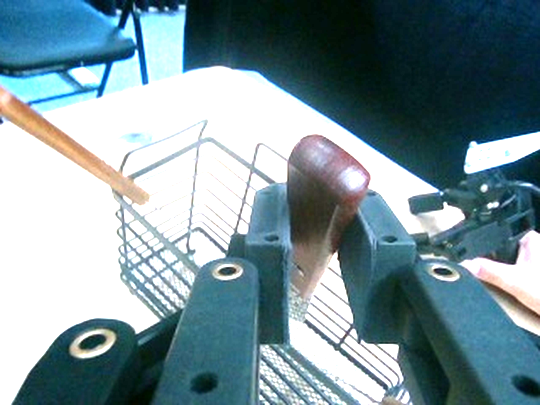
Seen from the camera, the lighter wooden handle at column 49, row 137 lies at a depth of 161 millimetres.
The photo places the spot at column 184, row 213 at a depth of 379 millimetres.
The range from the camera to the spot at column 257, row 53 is 1572 millimetres.
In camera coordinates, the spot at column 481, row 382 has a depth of 46 millimetres.
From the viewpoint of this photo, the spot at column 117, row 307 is 291 millimetres away.
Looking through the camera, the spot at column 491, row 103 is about 1045 millimetres away.
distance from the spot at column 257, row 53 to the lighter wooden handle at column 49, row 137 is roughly 1539 millimetres
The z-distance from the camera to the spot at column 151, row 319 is 290 millimetres.
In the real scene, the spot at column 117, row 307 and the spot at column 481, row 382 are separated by 292 millimetres, point to point.
